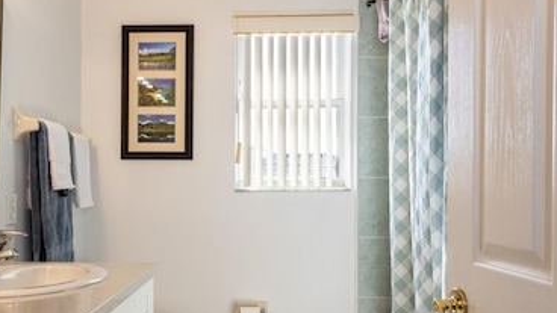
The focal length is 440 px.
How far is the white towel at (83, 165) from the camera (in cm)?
194.8
